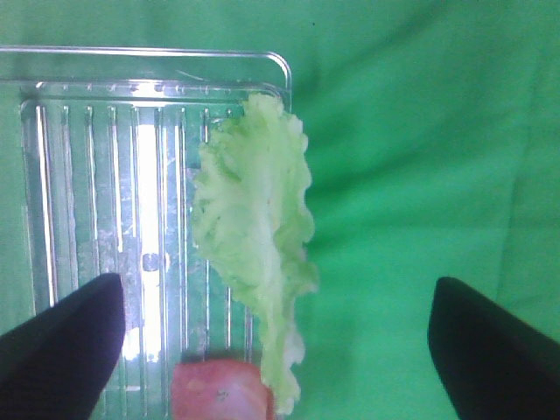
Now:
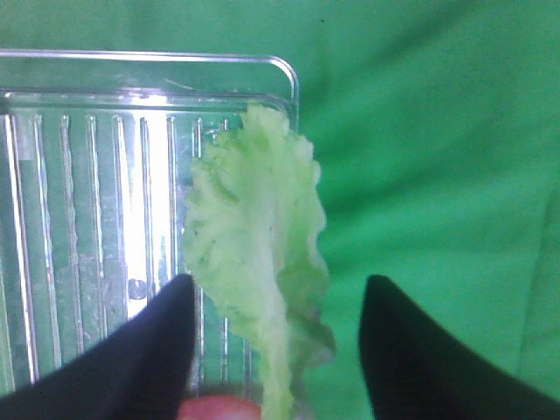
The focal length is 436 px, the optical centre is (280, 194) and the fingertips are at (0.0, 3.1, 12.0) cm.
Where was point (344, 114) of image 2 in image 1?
[333, 105]
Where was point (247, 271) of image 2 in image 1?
[248, 243]
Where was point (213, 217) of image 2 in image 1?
[219, 196]
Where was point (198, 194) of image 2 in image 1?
[205, 175]
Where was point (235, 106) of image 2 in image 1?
[238, 97]
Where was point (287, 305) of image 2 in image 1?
[282, 259]
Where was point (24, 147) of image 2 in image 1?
[52, 135]
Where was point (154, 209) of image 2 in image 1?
[166, 190]
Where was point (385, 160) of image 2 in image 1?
[369, 146]
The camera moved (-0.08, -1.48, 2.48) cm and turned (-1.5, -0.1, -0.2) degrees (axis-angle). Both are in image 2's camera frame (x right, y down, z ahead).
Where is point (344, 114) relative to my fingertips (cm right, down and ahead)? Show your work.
Same point in image 1: (333, 105)
Lens distortion: small
With the camera's turn undone = (333, 105) rotated by (1.5, 0.1, 0.2) degrees = (334, 93)
Parallax in y = 93 − 114 = -21 px
Pixels from centre = 93 − 194 = -101 px
Depth = (focal length × move down − pixels from centre × move ahead) / parallax = (436 × (-1.48) − (-101) × 2.48) / (-21) = (-645.28 − (-250.48)) / (-21) = -394.8 / (-21) = 18.8 cm
Right of the camera = (x − centre x) × depth / focal length = (344 − 280) × 18.8 / 436 = 2.8 cm
Down from the camera = (y − centre y) × depth / focal length = (114 − 194) × 18.8 / 436 = -3.4 cm
Offset = (right, down, depth) − fingertips = (2.8, -3.4, 18.8) − (0.0, 3.1, 12.0) = (2.8, -6.5, 6.8) cm
Between the fingers? no
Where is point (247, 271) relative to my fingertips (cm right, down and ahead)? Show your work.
Same point in image 1: (248, 243)
Lens distortion: small
With the camera's turn undone = (248, 243) rotated by (1.5, 0.1, 0.2) degrees = (249, 231)
Parallax in y = 231 − 271 = -40 px
Pixels from centre = 231 − 194 = 37 px
Depth = (focal length × move down − pixels from centre × move ahead) / parallax = (436 × (-1.48) − 37 × 2.48) / (-40) = (-645.28 − 91.76) / (-40) = -737.04 / (-40) = 18.4 cm
Right of the camera = (x − centre x) × depth / focal length = (247 − 280) × 18.4 / 436 = -1.4 cm
Down from the camera = (y − centre y) × depth / focal length = (271 − 194) × 18.4 / 436 = 3.2 cm
Offset = (right, down, depth) − fingertips = (-1.4, 3.2, 18.4) − (0.0, 3.1, 12.0) = (-1.4, 0.1, 6.4) cm
Between the fingers? no
